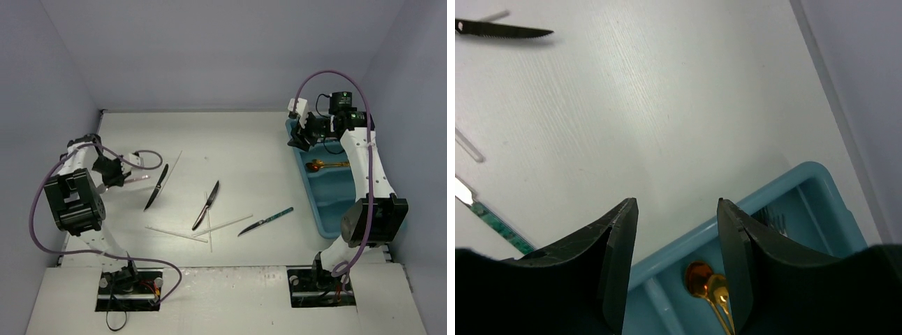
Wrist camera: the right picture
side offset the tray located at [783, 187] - Right 126 mm.
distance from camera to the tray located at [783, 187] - 325 mm.
